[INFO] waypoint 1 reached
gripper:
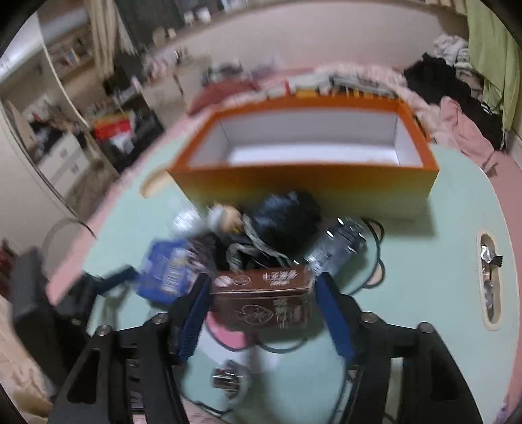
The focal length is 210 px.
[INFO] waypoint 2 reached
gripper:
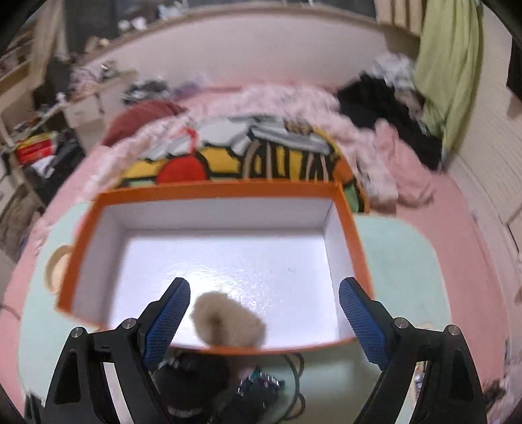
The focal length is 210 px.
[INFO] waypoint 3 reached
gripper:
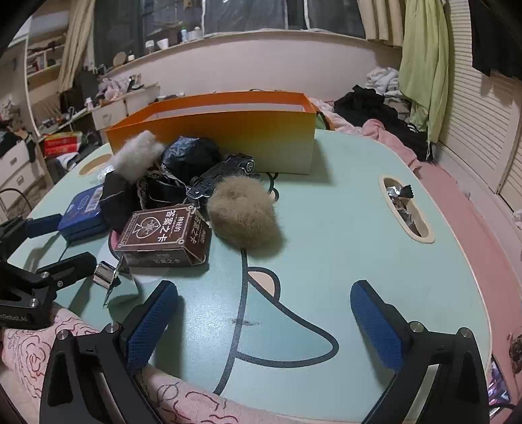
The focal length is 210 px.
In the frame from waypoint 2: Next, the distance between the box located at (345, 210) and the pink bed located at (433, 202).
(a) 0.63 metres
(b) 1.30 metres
a
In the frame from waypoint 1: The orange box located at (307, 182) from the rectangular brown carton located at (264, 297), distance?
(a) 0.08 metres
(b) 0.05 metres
a
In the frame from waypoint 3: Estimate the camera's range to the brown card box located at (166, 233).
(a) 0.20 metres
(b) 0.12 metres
b
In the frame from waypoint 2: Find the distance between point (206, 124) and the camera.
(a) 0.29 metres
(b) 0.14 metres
a
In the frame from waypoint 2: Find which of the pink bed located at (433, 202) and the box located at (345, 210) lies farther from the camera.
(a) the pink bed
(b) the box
a
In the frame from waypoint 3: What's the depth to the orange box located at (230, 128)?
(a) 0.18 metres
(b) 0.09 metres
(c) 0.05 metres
a
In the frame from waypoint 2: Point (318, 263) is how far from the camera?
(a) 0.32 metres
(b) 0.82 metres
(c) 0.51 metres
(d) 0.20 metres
d
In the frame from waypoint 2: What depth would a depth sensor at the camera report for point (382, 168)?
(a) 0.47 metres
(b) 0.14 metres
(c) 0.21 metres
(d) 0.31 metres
a
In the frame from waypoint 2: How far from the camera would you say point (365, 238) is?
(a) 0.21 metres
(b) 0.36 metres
a
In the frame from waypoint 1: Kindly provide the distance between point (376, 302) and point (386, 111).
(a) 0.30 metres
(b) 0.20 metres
b
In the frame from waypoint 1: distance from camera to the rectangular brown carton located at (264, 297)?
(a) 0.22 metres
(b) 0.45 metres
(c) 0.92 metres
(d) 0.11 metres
d
